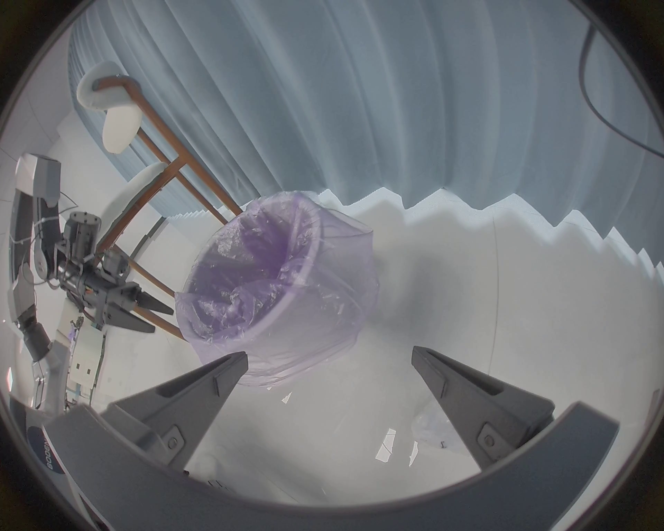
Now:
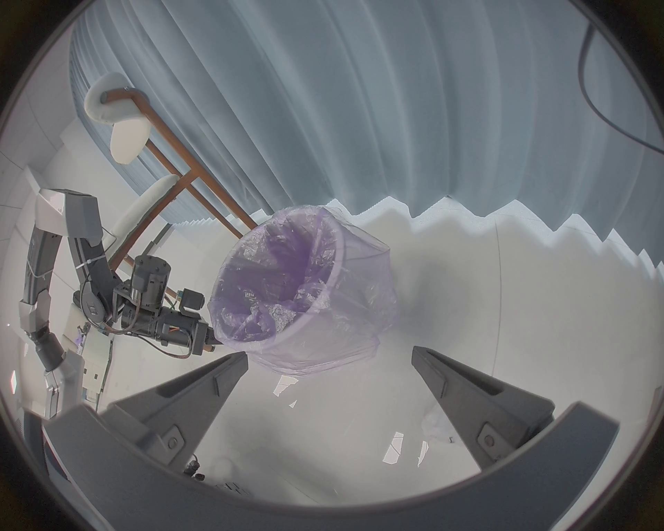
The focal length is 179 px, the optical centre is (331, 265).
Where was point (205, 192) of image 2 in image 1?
[195, 182]
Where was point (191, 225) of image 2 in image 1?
[185, 217]
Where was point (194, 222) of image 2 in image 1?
[187, 215]
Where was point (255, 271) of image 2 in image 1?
[237, 259]
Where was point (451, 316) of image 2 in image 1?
[445, 312]
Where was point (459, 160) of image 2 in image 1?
[456, 150]
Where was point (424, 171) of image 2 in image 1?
[419, 159]
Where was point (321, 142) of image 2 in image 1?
[312, 129]
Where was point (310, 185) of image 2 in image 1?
[302, 175]
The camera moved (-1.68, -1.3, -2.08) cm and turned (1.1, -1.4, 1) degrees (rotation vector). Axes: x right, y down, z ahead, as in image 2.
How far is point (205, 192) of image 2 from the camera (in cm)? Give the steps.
Same point in image 1: (195, 182)
Lens distortion: too large to triangulate
Estimated depth ≈ 87.6 cm
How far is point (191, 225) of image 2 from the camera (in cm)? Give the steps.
Same point in image 1: (185, 217)
Lens distortion: too large to triangulate
Estimated depth ≈ 150.9 cm
